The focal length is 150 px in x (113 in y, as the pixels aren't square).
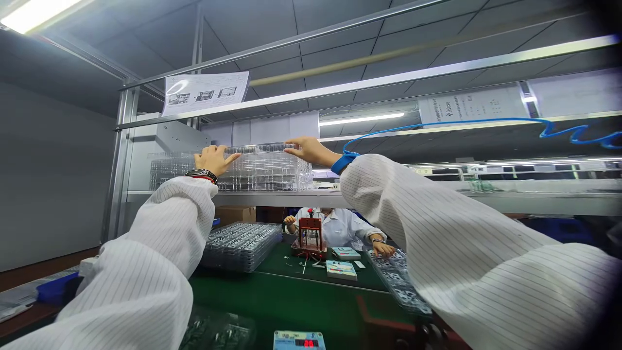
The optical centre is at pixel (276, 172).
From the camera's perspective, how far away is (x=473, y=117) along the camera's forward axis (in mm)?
614

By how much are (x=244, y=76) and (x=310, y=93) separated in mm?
309

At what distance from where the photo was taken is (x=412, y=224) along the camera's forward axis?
144mm

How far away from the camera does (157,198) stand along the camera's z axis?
0.25 m

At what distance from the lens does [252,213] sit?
2.65m

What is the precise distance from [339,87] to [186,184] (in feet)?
1.30

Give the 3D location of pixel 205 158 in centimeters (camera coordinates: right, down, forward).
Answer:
(-17.2, -4.6, 36.8)

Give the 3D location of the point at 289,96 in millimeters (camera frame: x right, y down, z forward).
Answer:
(32, -237, 355)

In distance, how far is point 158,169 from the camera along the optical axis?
0.53 m

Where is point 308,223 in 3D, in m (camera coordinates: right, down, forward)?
(0.202, 0.406, 0.918)

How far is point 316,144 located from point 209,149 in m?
0.27

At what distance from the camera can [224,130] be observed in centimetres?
106.9

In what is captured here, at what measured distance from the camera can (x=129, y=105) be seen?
2.034ft

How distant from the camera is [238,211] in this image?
2313mm

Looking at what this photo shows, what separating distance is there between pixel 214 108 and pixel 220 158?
0.23 meters

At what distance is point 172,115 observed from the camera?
0.51 m
